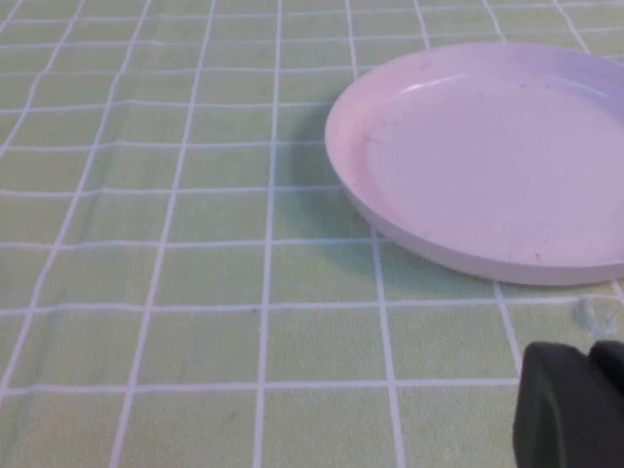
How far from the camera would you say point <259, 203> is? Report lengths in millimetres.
340 millimetres, roughly.
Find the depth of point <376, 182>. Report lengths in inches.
The depth is 13.6 inches.
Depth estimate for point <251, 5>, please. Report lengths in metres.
Estimated at 0.507 metres.
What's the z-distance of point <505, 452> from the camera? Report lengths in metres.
Approximately 0.236 metres.
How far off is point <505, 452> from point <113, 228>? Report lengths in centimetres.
That's roughly 19.6 centimetres.
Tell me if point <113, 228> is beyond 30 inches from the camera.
no
